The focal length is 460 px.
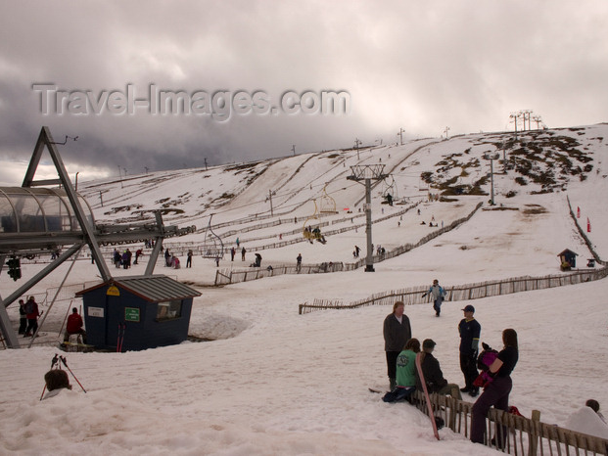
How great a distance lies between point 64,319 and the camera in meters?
19.8

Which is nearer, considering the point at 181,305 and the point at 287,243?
the point at 181,305

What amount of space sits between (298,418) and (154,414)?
7.33 feet

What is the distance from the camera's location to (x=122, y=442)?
576 cm

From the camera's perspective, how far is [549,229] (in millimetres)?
49002

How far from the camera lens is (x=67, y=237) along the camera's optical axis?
17537 millimetres

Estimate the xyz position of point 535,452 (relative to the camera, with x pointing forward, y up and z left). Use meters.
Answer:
(5.49, -2.73, -2.81)

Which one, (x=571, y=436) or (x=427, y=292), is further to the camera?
(x=427, y=292)

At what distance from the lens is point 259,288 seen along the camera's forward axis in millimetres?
27375

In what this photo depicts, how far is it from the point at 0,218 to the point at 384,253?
28698mm

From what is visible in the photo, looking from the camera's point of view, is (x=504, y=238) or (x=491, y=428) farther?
(x=504, y=238)

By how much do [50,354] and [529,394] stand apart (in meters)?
12.0

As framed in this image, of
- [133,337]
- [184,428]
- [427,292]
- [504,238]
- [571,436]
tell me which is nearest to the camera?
[571,436]

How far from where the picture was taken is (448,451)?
5715 mm

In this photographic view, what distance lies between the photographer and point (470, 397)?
8067 mm

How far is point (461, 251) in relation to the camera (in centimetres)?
4079

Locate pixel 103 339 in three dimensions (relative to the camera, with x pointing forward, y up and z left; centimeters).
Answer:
(1585, -379, 683)

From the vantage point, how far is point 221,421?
6.94m

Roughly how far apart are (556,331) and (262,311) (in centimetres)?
1138

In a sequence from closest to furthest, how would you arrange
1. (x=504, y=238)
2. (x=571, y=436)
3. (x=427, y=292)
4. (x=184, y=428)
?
(x=571, y=436), (x=184, y=428), (x=427, y=292), (x=504, y=238)

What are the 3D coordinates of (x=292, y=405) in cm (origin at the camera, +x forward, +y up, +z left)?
(799, -309, 20)

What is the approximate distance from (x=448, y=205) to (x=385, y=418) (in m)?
65.7

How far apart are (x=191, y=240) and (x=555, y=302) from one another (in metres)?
49.3
